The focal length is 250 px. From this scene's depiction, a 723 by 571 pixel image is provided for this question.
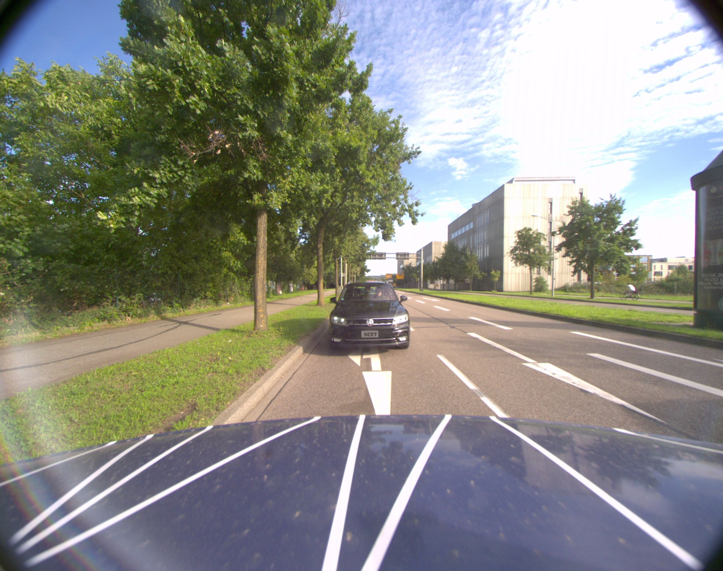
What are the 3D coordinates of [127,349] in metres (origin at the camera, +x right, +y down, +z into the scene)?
(-5.61, 1.45, 6.05)

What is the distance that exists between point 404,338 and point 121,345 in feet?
23.0

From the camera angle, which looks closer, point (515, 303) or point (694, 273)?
point (694, 273)

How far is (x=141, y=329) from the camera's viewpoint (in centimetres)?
815

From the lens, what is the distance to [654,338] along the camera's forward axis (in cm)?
668

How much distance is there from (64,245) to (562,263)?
70468 millimetres

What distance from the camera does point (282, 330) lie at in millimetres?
8533

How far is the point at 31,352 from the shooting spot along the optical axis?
18.1 ft

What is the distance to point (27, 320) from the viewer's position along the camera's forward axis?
5.98 m

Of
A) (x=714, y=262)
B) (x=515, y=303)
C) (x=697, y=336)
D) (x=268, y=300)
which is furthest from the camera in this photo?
(x=268, y=300)

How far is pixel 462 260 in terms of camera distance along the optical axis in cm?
6628

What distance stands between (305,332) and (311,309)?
782cm

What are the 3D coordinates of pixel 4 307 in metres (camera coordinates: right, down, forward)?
(-8.07, 0.42, 5.71)

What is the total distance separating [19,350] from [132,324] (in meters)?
3.08

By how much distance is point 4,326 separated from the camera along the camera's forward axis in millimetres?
5695

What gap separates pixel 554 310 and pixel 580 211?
2146 cm

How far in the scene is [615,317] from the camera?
9693mm

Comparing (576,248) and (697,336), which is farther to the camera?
(576,248)

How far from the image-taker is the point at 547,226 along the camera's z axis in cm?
5475

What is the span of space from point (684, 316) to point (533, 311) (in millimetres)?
4645

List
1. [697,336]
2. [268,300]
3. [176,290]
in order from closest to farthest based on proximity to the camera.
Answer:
[697,336], [176,290], [268,300]

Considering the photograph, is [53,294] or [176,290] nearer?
[53,294]

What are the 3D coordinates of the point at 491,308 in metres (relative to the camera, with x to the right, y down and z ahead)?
(7.81, 1.20, 15.37)
